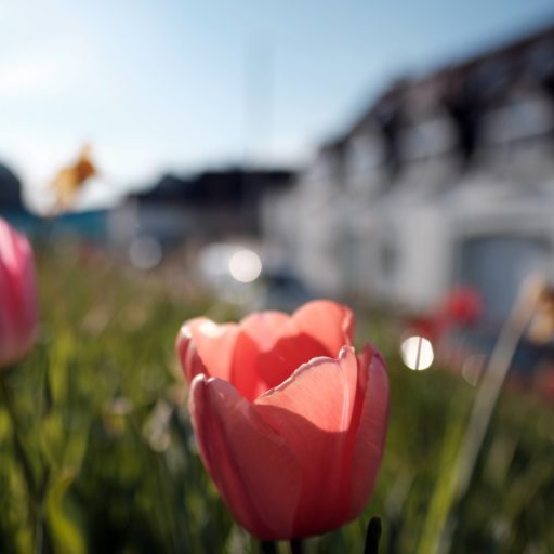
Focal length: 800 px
I want to know how far the pink tulip at (288, 416) is from the camera. In centimetres, please. Leave out the unit.
=> 22.1
What is the direct line distance between the curved petal at (318, 435) and the pink tulip at (288, 416)? In centimetres, please. Leave out the unit.
=> 1.2
Camera distance of the curved petal at (318, 435)? In centimetres, please. Leave out the unit.
=> 22.5
i need the depth for point (224, 422)
In centimetres, please. Leave out the unit.
=> 21.9
Point (317, 465): less than 16 cm from camera? Yes or no?
=> no
Range to point (220, 398)? In centimetres, please. Leave out the unit.
=> 21.6
